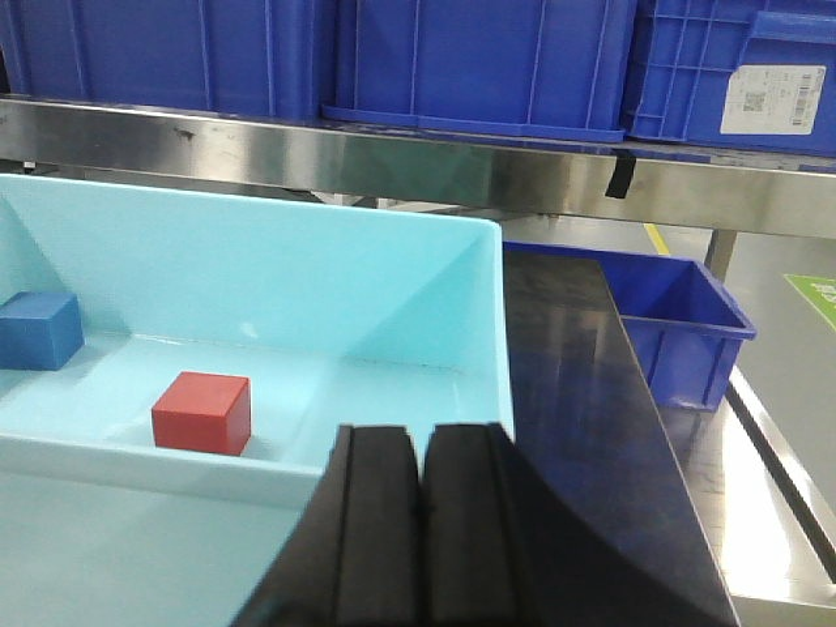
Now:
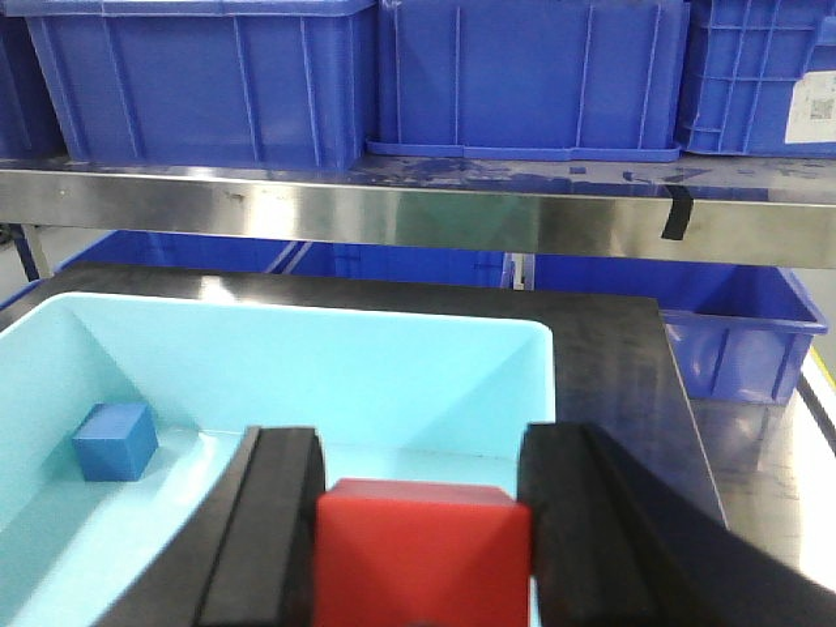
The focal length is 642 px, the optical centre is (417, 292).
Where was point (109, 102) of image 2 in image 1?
[58, 37]
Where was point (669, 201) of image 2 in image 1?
[613, 159]
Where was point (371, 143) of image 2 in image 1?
[327, 107]
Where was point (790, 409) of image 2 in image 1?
[720, 414]
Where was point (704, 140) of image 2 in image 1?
[647, 126]
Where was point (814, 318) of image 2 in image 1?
[742, 324]
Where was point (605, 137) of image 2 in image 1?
[554, 117]
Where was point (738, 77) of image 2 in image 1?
[679, 65]
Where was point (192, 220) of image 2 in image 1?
[138, 157]
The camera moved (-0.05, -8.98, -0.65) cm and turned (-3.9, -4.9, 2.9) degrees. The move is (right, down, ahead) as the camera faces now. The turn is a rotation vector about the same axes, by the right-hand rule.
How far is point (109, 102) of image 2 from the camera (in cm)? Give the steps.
In image 1: (58, 37)
Lens distortion: small
Without the rotation = (58, 37) rotated by (3.9, 4.9, -2.9) degrees = (105, 15)
Parallax in y = 15 - 102 = -87 px
Pixels from centre = 15 - 292 = -277 px
Depth = (focal length * move down - pixels from centre * move ahead) / parallax = (642 * (-8.98) - (-277) * (-0.65)) / (-87) = (-5765.16 - 180.05) / (-87) = -5945.21 / (-87) = 68.3 cm
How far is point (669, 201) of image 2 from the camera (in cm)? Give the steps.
In image 1: (613, 159)
Lens distortion: small
Without the rotation = (613, 159) rotated by (3.9, 4.9, -2.9) degrees = (670, 96)
Parallax in y = 96 - 201 = -105 px
Pixels from centre = 96 - 292 = -196 px
Depth = (focal length * move down - pixels from centre * move ahead) / parallax = (642 * (-8.98) - (-196) * (-0.65)) / (-105) = (-5765.16 - 127.4) / (-105) = -5892.56 / (-105) = 56.1 cm
